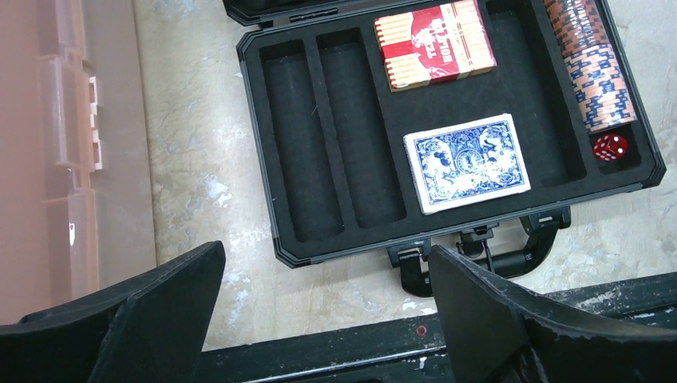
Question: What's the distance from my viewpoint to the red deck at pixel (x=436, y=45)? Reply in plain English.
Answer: 11.5 inches from the camera.

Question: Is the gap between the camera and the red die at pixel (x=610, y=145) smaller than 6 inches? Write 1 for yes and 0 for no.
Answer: 0

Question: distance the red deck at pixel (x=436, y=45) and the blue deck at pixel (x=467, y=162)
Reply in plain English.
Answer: roughly 4.1 inches

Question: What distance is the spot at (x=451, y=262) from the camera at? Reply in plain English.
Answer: Somewhere near 4.7 inches.

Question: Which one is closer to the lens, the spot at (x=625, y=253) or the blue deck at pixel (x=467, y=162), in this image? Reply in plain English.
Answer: That's the blue deck at pixel (x=467, y=162).

